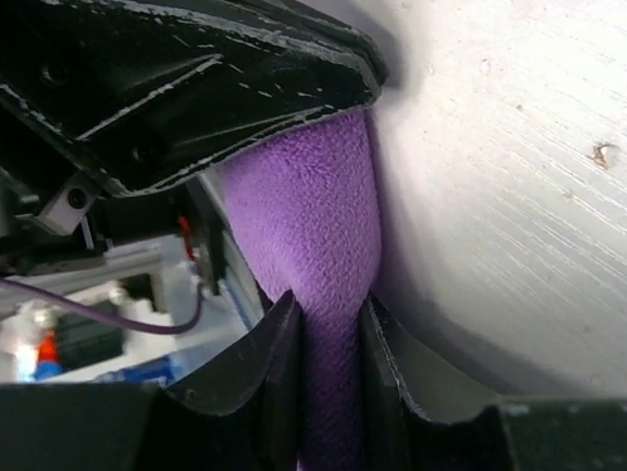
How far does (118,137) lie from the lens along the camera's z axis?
139mm

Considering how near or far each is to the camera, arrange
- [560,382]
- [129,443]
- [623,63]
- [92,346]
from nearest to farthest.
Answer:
[129,443] → [623,63] → [560,382] → [92,346]

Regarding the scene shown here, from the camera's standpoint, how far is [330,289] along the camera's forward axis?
126 millimetres

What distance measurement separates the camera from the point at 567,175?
83 mm

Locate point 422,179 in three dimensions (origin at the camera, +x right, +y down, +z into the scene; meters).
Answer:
(0.027, -0.014, 0.121)

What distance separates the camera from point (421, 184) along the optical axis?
0.402ft

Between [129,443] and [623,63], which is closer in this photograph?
[129,443]

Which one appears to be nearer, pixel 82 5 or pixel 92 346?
pixel 82 5

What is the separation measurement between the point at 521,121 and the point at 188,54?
75 mm

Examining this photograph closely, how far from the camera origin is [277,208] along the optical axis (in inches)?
5.21

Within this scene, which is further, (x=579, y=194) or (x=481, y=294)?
(x=481, y=294)

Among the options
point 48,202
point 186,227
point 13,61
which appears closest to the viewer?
point 13,61

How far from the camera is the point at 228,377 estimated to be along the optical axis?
83 millimetres

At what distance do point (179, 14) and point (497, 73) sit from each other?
2.65 inches

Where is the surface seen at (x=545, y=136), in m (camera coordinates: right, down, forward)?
(0.041, -0.017, 0.085)

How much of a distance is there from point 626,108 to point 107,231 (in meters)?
0.36

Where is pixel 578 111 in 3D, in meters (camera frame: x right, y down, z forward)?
(0.043, -0.020, 0.078)

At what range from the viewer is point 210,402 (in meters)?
0.07

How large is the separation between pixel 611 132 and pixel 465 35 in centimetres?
3.7

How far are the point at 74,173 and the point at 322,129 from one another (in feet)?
0.24

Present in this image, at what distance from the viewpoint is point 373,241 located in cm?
13.5

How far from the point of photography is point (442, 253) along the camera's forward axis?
12.0 centimetres

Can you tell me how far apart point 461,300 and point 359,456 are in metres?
0.05
